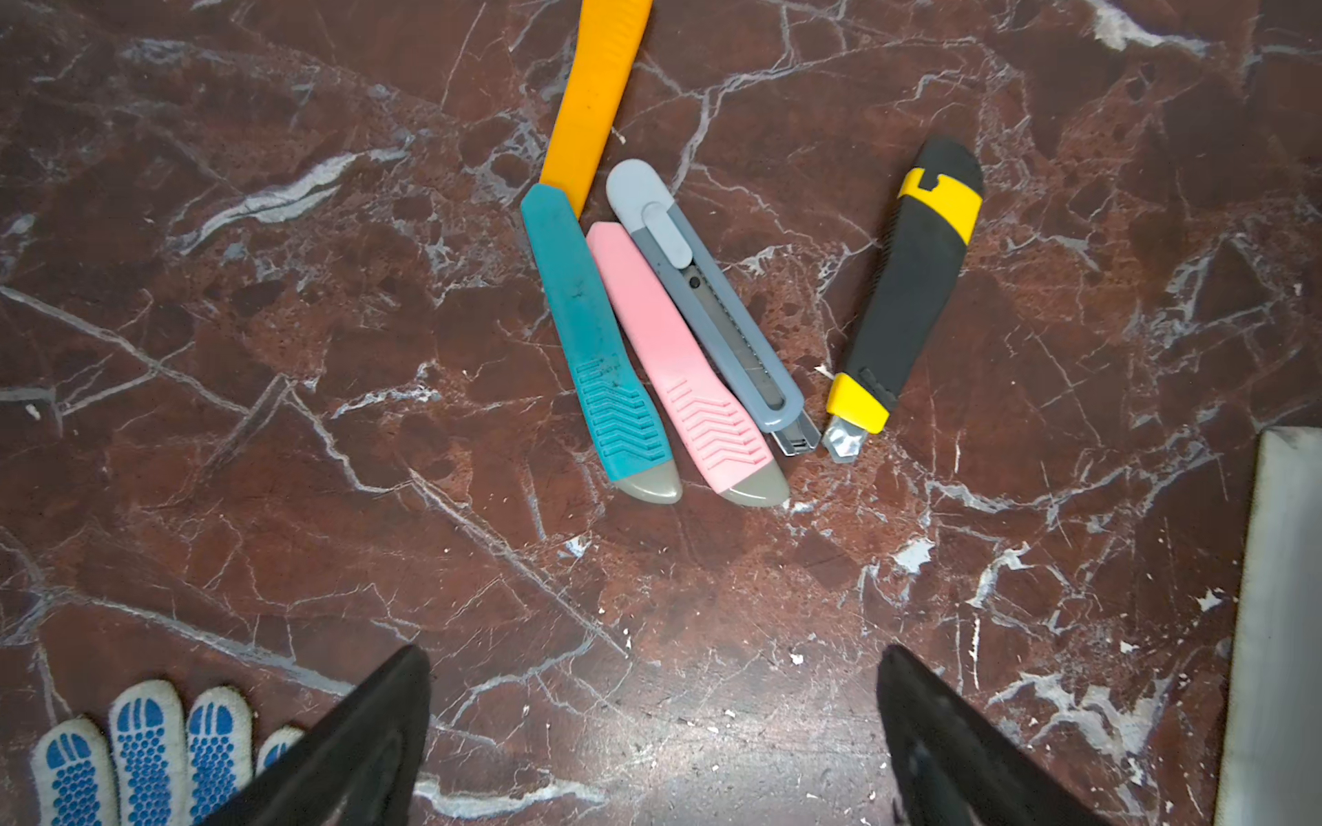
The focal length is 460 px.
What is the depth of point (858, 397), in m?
0.229
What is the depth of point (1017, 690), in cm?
23.5
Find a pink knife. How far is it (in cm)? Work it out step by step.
Location: (723, 440)
Edge pixels: (593, 226), (763, 506)
Span in pixels = √((763 - 593)² + (506 - 226)²) = 328 px
True span ≈ 15.6 cm
Distance from the camera = focal length · true span / span in pixels = 460 · 15.6 / 328 = 21.9 cm
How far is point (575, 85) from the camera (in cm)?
23.5
